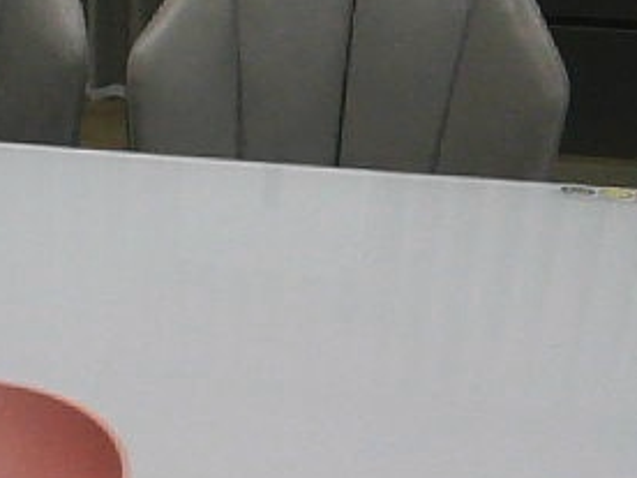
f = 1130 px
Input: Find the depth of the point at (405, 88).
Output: Approximately 131.5 cm.
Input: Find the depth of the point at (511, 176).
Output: Approximately 124.6 cm.
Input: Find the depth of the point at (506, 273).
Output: Approximately 73.1 cm.
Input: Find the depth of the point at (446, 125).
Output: Approximately 130.2 cm.
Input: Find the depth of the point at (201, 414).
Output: Approximately 52.4 cm.
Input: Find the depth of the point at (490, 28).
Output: Approximately 127.1 cm.
